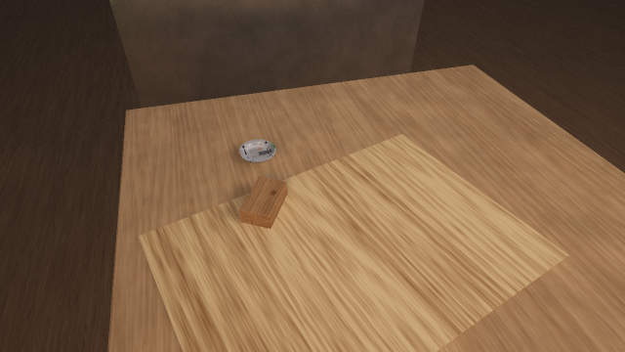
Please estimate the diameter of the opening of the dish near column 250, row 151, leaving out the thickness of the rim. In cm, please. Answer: 4.6 cm.
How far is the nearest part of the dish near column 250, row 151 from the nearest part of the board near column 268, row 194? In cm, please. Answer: 4.3 cm.
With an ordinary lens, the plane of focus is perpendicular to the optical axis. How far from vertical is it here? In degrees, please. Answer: 41°.
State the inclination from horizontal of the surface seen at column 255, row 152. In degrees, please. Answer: 2°.
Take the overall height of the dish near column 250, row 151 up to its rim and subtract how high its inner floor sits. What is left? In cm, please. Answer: 0.7 cm.
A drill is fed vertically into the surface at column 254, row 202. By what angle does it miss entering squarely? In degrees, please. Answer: 0°.
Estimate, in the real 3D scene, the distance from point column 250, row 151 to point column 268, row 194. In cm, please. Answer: 11.3 cm.
